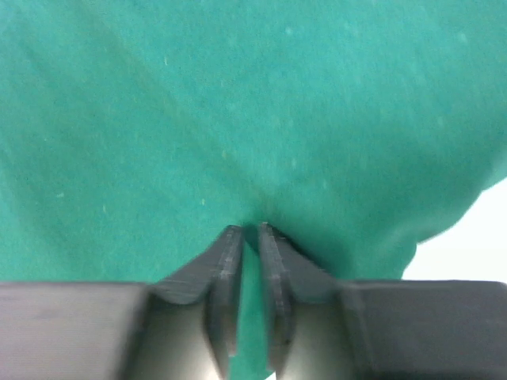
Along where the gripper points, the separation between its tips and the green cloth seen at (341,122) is 1.9 centimeters.
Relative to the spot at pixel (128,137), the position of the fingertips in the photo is lower.
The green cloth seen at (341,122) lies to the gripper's right.
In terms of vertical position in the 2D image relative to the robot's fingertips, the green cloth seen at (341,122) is further up.
